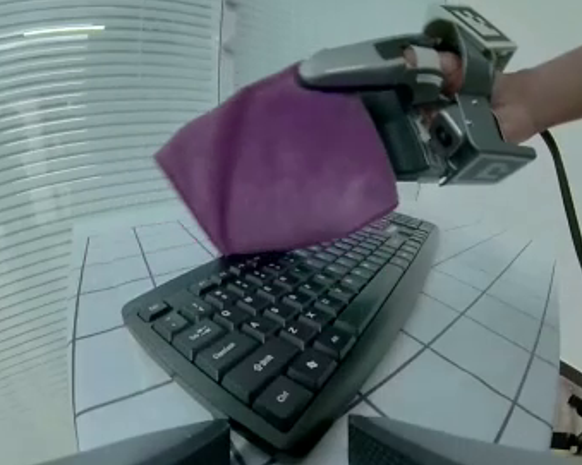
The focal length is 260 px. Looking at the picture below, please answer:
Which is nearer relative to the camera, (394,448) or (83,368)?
(394,448)

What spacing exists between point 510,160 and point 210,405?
0.247 metres

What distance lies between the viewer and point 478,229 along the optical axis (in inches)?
20.41

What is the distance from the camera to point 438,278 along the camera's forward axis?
0.258 m

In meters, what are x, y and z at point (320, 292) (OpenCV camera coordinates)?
(0.020, 0.041, 0.176)

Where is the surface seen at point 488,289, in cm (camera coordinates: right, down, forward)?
(22.0, 5.4, 24.2)

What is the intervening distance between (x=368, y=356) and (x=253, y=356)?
0.209 feet

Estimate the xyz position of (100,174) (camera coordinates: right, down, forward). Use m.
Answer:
(-0.363, -0.127, 0.445)

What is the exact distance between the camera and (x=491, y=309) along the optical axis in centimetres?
20.1

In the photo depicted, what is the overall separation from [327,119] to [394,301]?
141mm

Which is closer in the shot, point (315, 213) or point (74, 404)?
point (74, 404)

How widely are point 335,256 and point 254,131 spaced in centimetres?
13.2

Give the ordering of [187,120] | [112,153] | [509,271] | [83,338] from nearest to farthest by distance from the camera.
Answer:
[83,338]
[509,271]
[112,153]
[187,120]

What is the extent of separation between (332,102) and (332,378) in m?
0.182

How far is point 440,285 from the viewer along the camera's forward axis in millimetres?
242

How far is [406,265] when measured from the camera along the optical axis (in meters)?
0.241

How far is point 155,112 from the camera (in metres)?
0.483

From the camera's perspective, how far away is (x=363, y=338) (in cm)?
13.6

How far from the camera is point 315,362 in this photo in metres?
0.114

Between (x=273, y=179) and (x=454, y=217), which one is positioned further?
(x=454, y=217)

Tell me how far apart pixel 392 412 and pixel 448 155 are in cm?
18.5

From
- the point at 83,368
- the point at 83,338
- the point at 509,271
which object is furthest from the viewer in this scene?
the point at 509,271

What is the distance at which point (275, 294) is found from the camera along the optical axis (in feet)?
0.555
